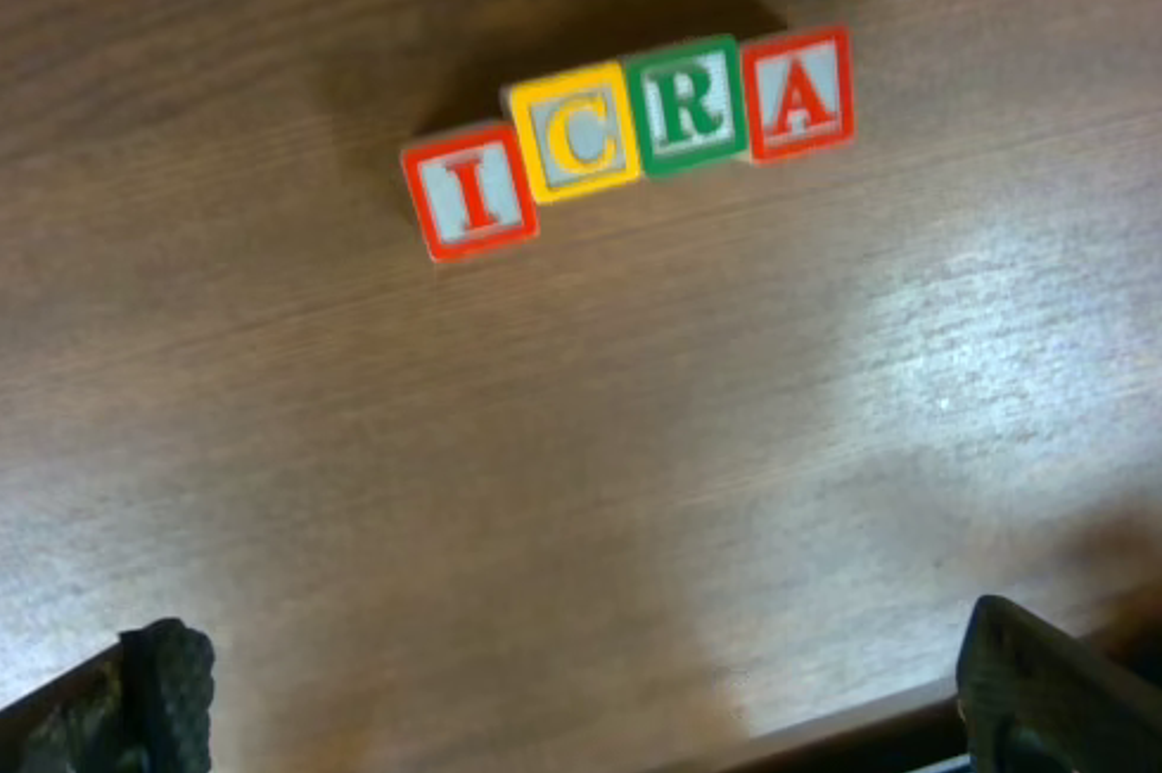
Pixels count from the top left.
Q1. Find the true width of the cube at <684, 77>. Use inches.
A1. 1.1in

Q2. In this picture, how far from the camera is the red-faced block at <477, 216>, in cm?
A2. It's roughly 20.2cm from the lens.

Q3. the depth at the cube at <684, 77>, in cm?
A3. The depth is 19.6cm.

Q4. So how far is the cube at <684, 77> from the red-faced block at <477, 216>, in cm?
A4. I'd say 6.4cm.

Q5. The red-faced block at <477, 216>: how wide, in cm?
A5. Close to 2.9cm.

